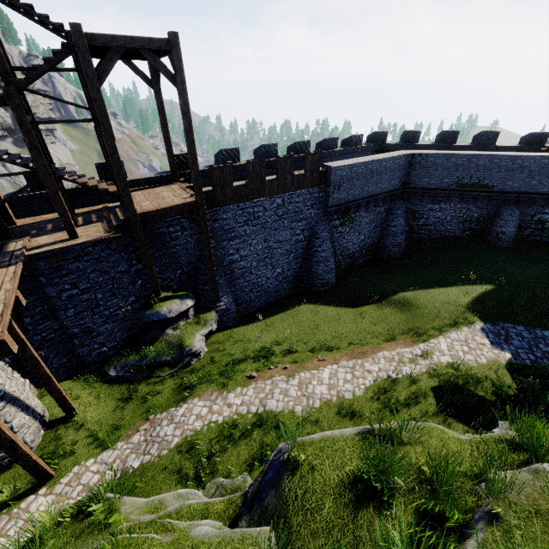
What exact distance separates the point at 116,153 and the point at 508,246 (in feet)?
90.2

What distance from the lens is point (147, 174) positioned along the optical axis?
15.9 m

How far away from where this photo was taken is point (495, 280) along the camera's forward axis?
18.5 metres

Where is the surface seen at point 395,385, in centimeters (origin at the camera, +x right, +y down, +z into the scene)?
(509, 469, 1159)

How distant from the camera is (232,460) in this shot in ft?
30.5

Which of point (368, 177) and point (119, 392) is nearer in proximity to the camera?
point (119, 392)

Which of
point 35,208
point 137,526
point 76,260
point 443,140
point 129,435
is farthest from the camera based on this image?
point 443,140

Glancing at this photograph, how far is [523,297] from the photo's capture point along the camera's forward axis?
16516 mm

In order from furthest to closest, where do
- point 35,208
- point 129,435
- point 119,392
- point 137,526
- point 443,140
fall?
point 443,140 → point 35,208 → point 119,392 → point 129,435 → point 137,526

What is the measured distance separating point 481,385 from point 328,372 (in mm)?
6299

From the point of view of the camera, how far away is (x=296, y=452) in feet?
17.4

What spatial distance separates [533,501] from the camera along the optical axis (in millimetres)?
4230

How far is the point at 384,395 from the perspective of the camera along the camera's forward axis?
1123cm

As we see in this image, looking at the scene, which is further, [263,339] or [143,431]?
[263,339]

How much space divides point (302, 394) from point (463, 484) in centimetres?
696

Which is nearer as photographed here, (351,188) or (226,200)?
(226,200)

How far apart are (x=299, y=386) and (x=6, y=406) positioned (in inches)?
405

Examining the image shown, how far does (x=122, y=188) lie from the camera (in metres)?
10.9

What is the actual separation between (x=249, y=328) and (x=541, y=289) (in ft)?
59.7

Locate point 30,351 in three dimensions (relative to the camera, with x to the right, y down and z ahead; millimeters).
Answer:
(-7946, 2500, 8938)

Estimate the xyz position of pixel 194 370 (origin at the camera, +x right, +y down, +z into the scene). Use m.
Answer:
(-3.97, 4.74, 13.59)

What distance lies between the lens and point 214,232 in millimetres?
15391

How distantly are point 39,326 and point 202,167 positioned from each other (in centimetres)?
1184
